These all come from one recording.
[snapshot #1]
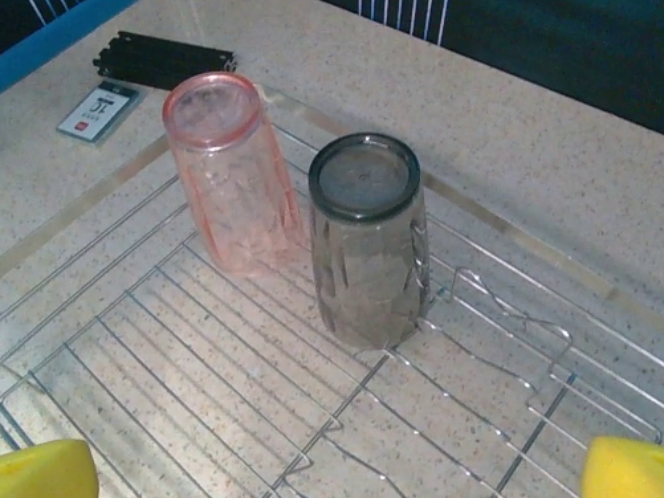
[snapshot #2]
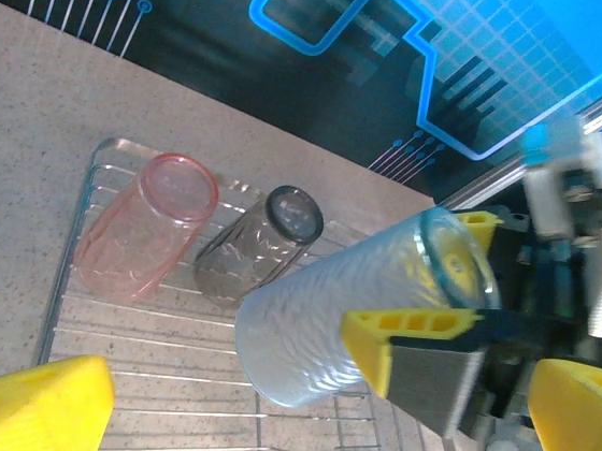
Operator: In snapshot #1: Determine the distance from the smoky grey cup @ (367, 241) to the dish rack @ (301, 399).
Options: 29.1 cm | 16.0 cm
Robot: 16.0 cm
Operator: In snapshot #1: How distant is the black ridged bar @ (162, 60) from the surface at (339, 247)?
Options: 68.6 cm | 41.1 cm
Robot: 41.1 cm
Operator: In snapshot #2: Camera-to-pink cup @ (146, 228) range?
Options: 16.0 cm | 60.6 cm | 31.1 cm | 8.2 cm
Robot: 31.1 cm
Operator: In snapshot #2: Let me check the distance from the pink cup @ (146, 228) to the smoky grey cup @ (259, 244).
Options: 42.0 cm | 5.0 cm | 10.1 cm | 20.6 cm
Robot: 10.1 cm
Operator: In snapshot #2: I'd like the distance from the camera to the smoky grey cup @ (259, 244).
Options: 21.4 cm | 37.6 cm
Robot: 37.6 cm
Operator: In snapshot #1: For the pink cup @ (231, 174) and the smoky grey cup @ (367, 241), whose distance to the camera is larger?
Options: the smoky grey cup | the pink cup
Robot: the pink cup
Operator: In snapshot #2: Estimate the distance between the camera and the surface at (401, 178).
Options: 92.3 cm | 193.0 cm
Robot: 92.3 cm
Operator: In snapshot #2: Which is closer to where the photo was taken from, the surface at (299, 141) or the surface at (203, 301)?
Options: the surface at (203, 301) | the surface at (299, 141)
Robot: the surface at (203, 301)
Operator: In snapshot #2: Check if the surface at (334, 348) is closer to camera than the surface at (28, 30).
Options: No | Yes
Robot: Yes
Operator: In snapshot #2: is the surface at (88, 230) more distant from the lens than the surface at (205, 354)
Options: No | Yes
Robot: No
